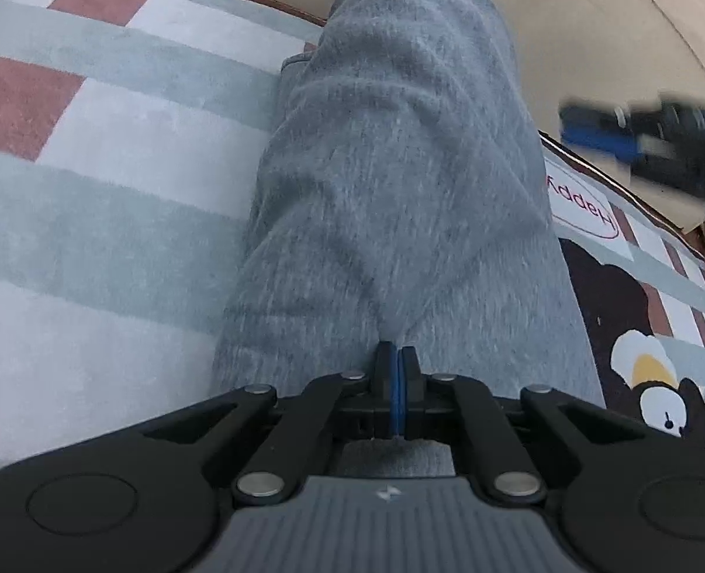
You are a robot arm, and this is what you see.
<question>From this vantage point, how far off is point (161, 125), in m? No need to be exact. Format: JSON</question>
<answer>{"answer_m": 0.23}</answer>
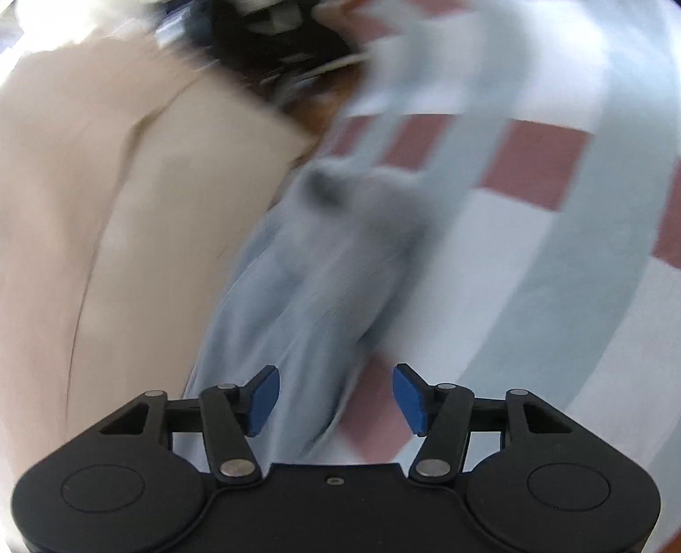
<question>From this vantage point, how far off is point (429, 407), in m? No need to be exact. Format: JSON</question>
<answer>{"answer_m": 0.09}</answer>
